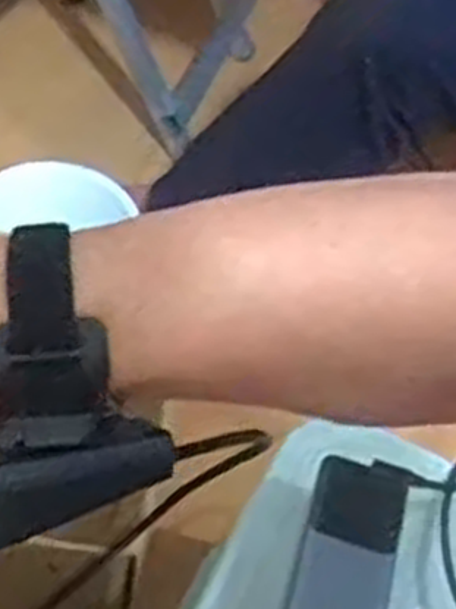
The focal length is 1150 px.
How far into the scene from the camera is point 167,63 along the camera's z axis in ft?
4.892

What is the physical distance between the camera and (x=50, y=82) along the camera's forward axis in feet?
4.567

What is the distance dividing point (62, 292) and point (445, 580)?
45.9cm

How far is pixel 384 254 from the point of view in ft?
1.093

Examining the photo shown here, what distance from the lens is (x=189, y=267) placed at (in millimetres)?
346

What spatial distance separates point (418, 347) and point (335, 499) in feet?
1.230

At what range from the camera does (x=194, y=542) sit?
1.036m

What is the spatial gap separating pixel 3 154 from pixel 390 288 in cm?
105.2

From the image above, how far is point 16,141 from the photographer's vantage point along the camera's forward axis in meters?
1.326

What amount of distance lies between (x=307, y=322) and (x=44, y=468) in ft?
0.335

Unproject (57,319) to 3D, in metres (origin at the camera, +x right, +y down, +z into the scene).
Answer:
(-0.051, 0.004, 0.345)

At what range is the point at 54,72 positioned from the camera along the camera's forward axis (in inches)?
55.39

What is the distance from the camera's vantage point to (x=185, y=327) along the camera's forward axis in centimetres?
34.3

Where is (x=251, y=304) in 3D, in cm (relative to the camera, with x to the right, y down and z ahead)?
(0.7, 0.0, 33.9)

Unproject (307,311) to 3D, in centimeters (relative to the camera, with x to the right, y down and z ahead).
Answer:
(2.2, 0.2, 33.6)

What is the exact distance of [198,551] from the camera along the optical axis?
103.6cm

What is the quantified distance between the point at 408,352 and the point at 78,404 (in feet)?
0.332
